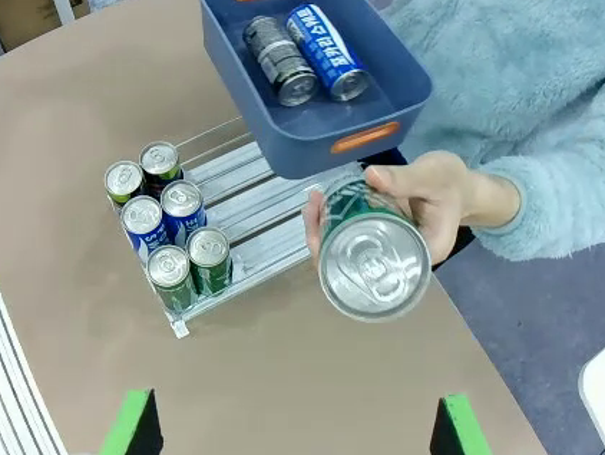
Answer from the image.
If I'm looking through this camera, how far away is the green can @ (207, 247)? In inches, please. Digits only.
23.9
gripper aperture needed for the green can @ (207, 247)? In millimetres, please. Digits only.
46
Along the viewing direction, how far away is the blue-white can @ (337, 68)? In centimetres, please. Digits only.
57.0
